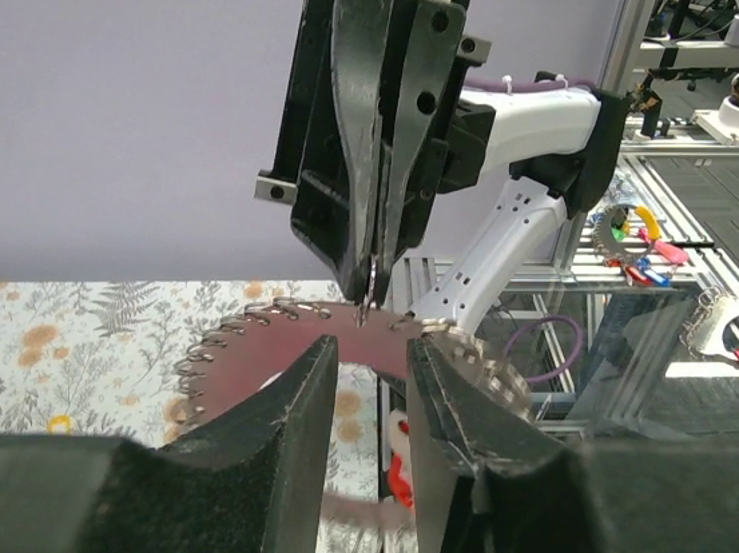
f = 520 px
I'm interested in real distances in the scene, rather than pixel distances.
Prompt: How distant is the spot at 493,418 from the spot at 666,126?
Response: 1.418m

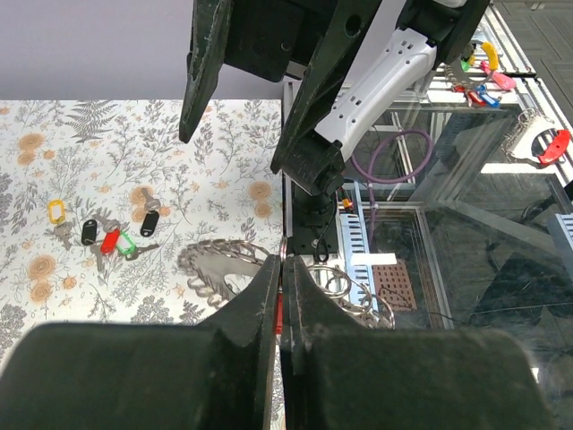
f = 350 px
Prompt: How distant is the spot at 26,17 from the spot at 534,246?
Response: 0.971m

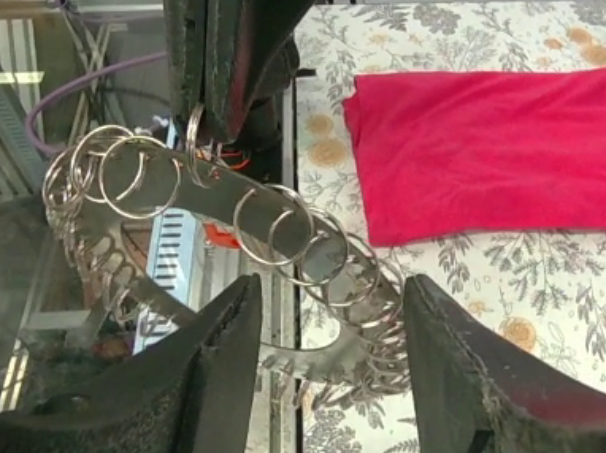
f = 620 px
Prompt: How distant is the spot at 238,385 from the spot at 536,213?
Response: 0.502m

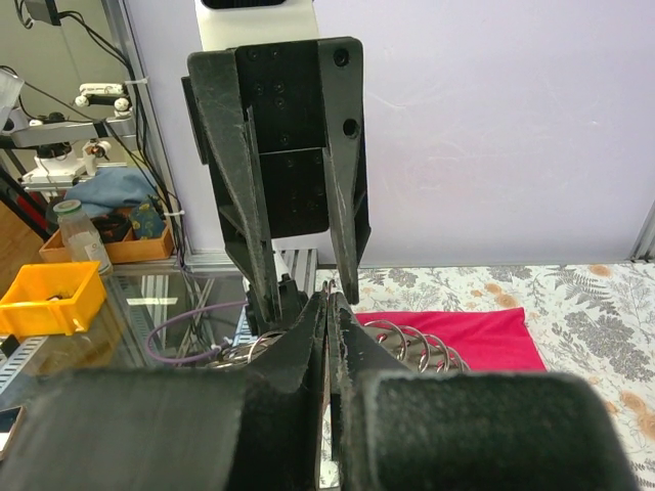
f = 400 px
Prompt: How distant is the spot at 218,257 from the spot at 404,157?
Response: 0.455m

